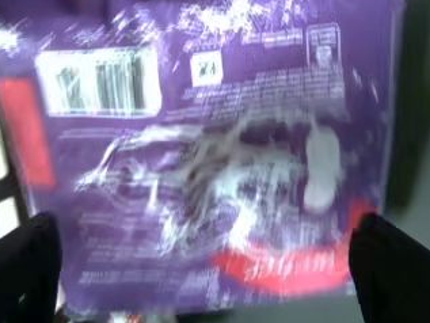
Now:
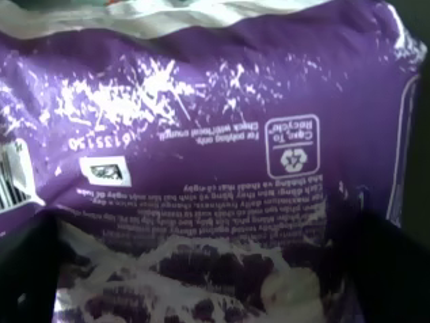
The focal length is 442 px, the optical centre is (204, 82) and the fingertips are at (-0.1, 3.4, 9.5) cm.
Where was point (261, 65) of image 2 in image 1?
out of view
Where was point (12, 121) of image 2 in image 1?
[147, 33]
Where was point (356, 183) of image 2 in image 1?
[364, 73]
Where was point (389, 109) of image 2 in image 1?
[385, 20]
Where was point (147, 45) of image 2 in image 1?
out of view
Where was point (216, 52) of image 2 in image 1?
out of view
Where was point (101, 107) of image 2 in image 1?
[205, 23]
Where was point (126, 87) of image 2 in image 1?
[220, 11]
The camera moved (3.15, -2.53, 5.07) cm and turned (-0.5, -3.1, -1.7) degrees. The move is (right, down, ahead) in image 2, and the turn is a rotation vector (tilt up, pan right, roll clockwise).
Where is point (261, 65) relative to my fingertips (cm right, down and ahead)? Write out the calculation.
Match in image 1: out of view, so can't triangulate
Depth ≈ 8.2 cm
Right of the camera = (x - centre x) · depth / focal length = (261 - 204) · 8.2 / 442 = 1.1 cm
Down from the camera = (y - centre y) · depth / focal length = (65 - 82) · 8.2 / 442 = -0.3 cm
From the fingertips = (right, down, depth) - fingertips = (1.1, -0.3, 8.2) - (-0.1, 3.4, 9.5) = (1.2, -3.7, -1.3) cm
Would closing now pinch that exact spot? no
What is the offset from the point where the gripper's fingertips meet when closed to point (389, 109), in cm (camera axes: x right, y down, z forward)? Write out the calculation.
Match in image 1: (385, 20)
Lens distortion: small
Corrected for the turn = (385, 20) rotated by (0.5, 3.1, 1.7) degrees = (416, 20)
Shift in y = 20 - 109 = -89 px
Pixels from centre = 20 - 82 = -62 px
Depth = (focal length · move down - pixels from centre · move ahead) / shift = (442 · (-2.53) - (-62) · 5.07) / (-89) = (-1118.26 - (-314.34)) / (-89) = -803.92 / (-89) = 9.0 cm
Right of the camera = (x - centre x) · depth / focal length = (389 - 204) · 9.0 / 442 = 3.8 cm
Down from the camera = (y - centre y) · depth / focal length = (109 - 82) · 9.0 / 442 = 0.5 cm
From the fingertips = (right, down, depth) - fingertips = (3.8, 0.5, 9.0) - (-0.1, 3.4, 9.5) = (3.9, -2.9, -0.5) cm
Would closing now pinch that exact spot? no
